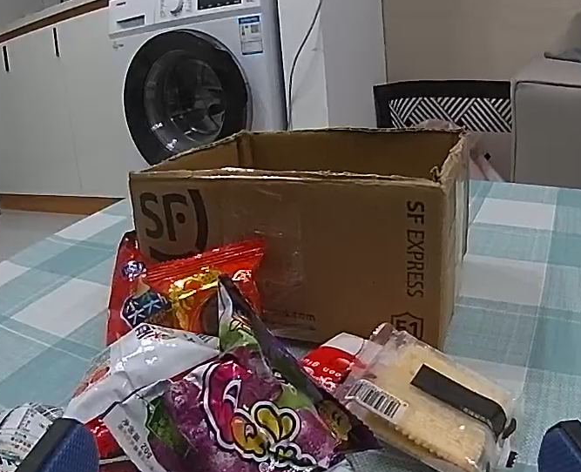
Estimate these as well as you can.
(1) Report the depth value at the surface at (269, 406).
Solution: Depth: 20.2 centimetres.
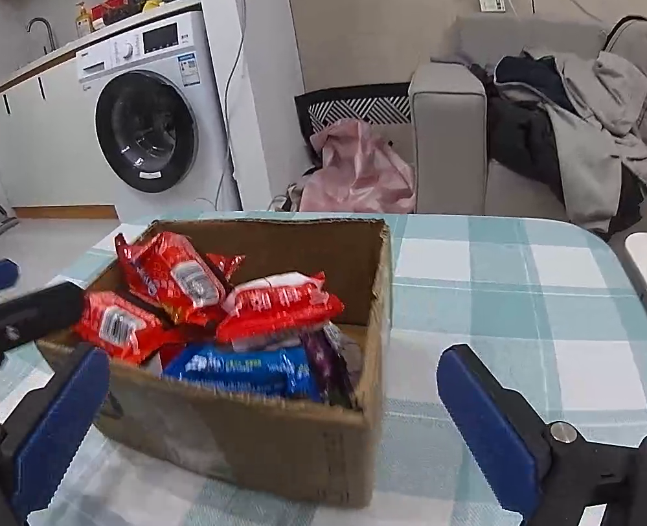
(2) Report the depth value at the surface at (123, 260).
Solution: Depth: 28.1 centimetres.
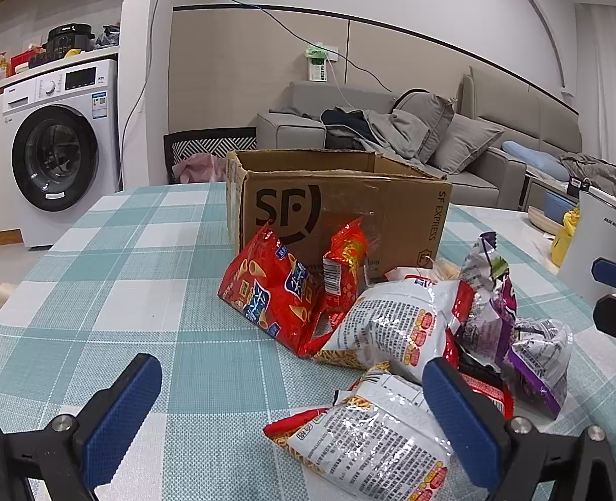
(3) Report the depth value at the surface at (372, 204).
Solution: Depth: 30.9 centimetres.
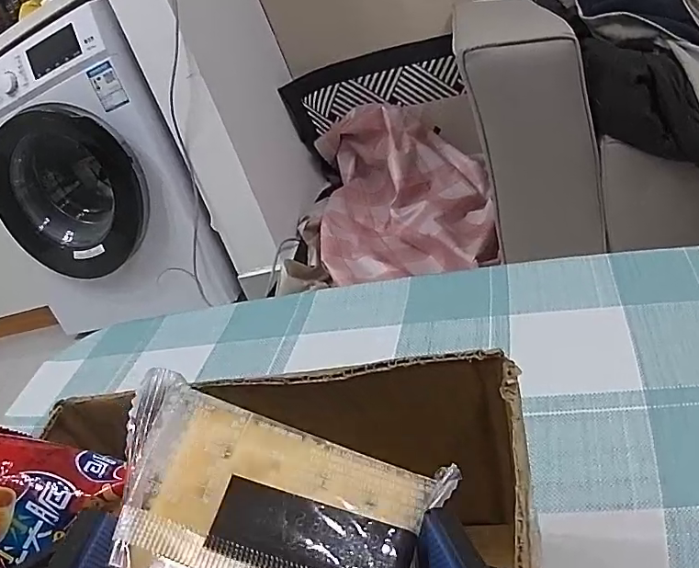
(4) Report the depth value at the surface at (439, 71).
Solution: Depth: 196.4 centimetres.
